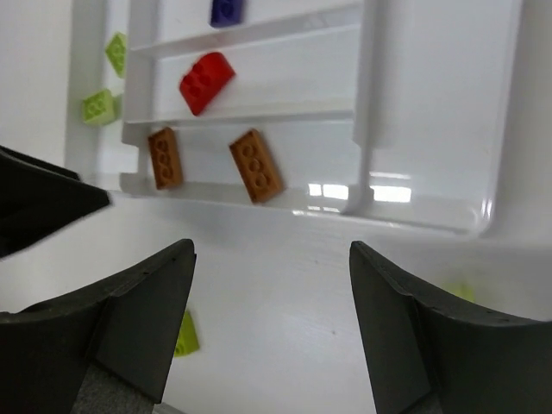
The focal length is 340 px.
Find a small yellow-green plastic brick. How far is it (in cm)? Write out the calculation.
Position in the image: (116, 49)
Edge pixels: (114, 69), (117, 31)
Apparent size = sqrt((117 - 114)^2 + (69 - 31)^2) = 38 px
True size ≈ 4.5 cm
Depth = focal length * true size / apparent size = 340 * 4.5 / 38 = 40.3 cm
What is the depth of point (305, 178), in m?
0.302
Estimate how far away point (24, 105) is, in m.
0.549
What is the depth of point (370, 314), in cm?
11.3
